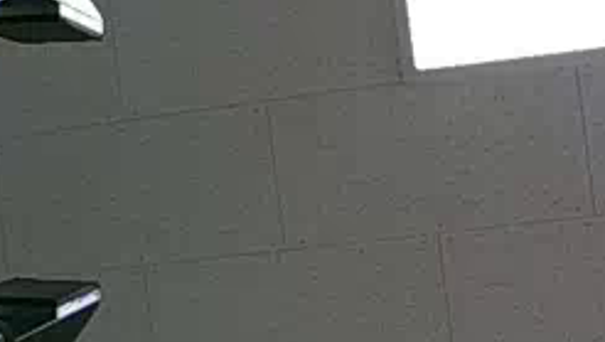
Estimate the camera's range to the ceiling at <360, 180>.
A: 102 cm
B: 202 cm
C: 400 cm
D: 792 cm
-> A
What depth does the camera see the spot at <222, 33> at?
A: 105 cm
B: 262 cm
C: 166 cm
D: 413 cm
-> A
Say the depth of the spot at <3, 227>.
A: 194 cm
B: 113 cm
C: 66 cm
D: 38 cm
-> B
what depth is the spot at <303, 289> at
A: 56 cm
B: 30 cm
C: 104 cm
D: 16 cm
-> C
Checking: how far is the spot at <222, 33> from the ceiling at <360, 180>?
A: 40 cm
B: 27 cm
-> A
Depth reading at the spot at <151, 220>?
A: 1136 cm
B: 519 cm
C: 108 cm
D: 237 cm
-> C
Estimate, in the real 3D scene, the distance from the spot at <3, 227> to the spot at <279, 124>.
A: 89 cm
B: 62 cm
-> B
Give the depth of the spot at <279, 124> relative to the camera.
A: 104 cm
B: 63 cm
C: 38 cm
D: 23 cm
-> A
